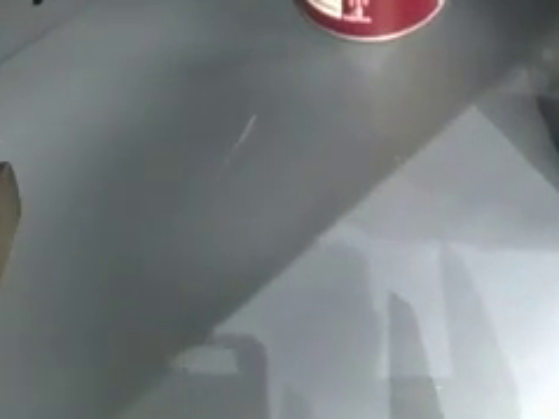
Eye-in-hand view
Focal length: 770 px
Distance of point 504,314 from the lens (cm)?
~26 centimeters
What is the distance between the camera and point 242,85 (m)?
~0.32 meters
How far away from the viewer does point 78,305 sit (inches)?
~11 inches
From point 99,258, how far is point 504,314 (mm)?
~146 millimeters
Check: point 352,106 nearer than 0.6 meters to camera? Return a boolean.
true
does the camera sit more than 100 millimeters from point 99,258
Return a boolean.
true
